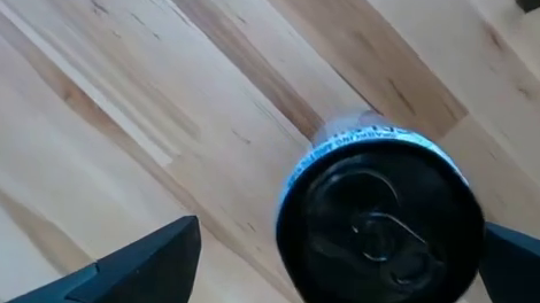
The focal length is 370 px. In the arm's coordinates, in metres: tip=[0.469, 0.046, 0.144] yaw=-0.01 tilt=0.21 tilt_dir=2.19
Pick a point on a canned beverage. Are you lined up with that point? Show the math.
Canned beverage: pixel (380, 227)
Spot straight below the gripper: (346, 233)
Offset right in the image ≈ 0.009 m
Offset up in the image ≈ 0.004 m
Image right, in the arm's axes = (cos(yaw), sin(yaw)) = (cos(-0.01), sin(-0.01)) = (1.000, -0.010)
Image up, in the arm's axes = (-sin(yaw), cos(yaw)) = (0.010, 1.000)
Move = offset right × image right + offset up × image up = 0.009 × (1.000, -0.010) + 0.004 × (0.010, 1.000) = (0.009, 0.004) m
Goal = tip + move = (0.469, 0.046) + (0.009, 0.004) = (0.478, 0.050) m
Distance to move = √(0.009² + 0.004²) = 0.010 m
Lined up (within 0.02 m)? 0.010 < 0.02, so yes
